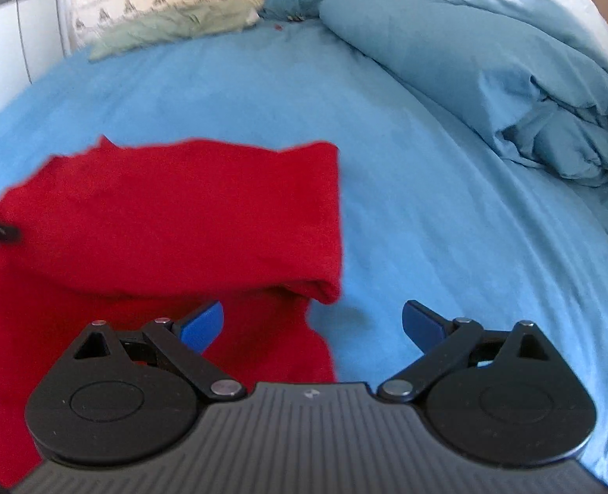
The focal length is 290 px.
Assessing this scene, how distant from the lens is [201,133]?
265 millimetres

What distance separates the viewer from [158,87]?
398mm

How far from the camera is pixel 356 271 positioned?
0.520 feet

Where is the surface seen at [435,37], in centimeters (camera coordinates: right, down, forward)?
(18.5, -29.9, 30.4)

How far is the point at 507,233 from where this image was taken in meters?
0.187

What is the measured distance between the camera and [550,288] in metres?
0.153

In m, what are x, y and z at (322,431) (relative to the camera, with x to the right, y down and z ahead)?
(0.003, 0.035, 0.047)

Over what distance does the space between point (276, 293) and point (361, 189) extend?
0.107 metres

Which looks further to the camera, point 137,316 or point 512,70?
point 512,70

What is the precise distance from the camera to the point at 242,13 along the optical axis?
0.743m

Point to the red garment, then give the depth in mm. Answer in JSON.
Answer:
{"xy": [170, 211], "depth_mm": 173}

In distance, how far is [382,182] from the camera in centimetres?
21.6

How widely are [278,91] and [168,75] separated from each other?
0.276 meters

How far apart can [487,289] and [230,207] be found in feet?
0.551

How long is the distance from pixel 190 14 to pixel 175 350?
3.609 feet

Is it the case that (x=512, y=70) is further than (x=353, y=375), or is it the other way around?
(x=512, y=70)

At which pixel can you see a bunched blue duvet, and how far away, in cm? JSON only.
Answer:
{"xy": [502, 83], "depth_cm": 22.6}

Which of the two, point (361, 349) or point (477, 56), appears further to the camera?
point (477, 56)

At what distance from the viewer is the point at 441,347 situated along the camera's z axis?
0.239ft
